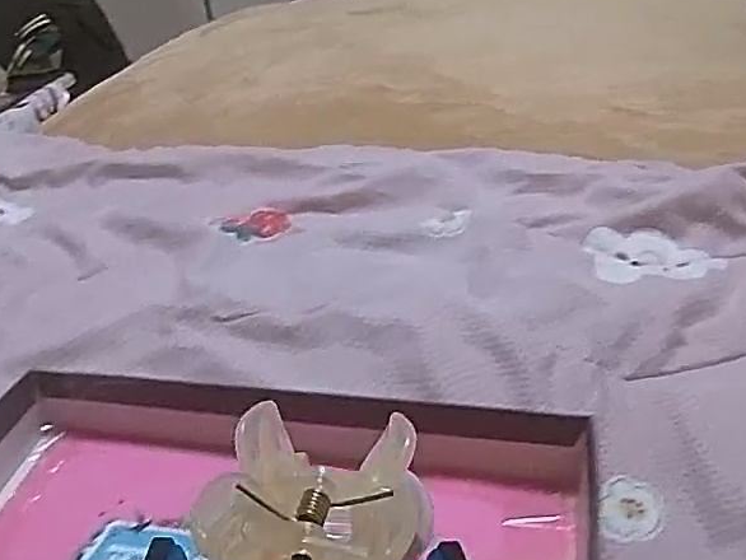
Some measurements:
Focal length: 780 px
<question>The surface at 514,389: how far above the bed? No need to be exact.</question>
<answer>0 cm</answer>
